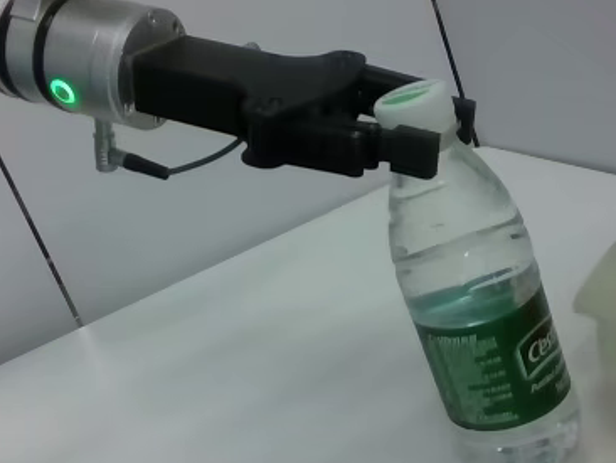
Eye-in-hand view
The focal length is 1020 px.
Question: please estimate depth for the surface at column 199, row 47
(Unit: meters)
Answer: It's 0.450 m away.

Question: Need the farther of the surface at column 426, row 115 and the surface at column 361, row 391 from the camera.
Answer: It's the surface at column 361, row 391.

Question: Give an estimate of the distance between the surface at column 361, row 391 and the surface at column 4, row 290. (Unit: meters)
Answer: Somewhere around 0.389 m.

